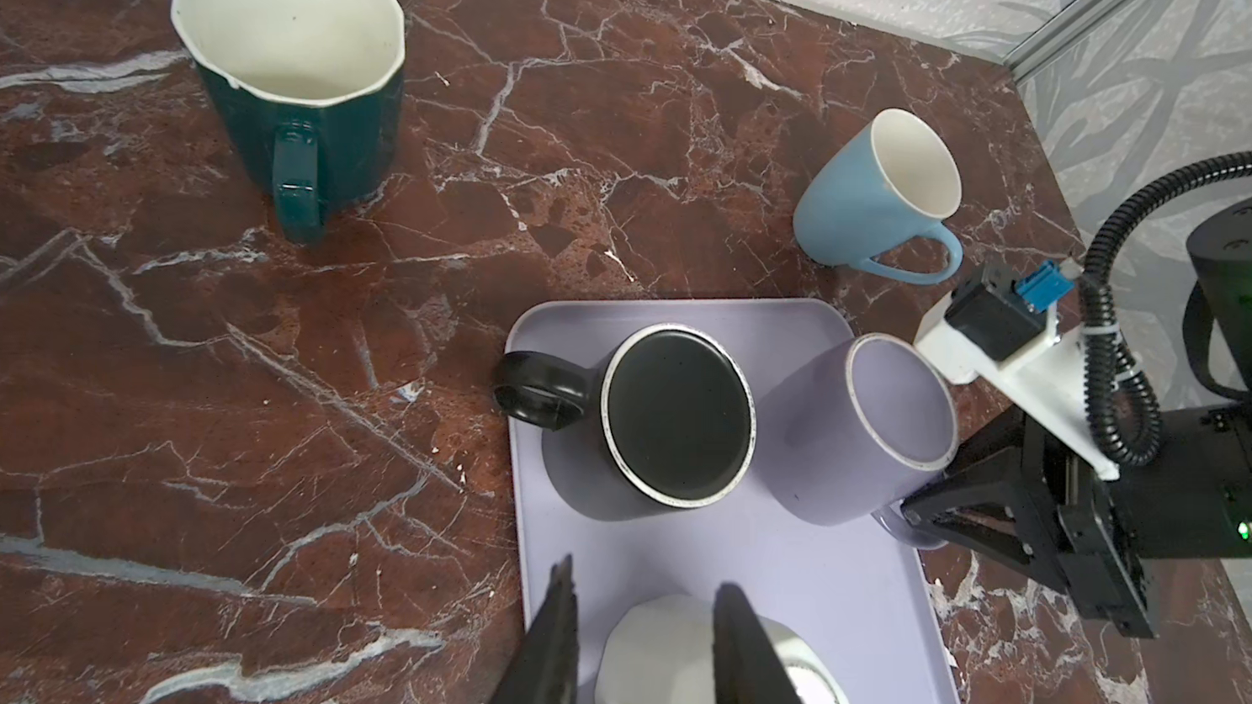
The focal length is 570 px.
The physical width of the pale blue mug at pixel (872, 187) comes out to 0.099 metres.
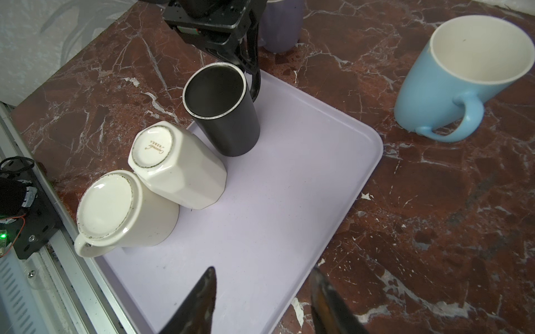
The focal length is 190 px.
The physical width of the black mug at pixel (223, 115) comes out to 0.072 metres.
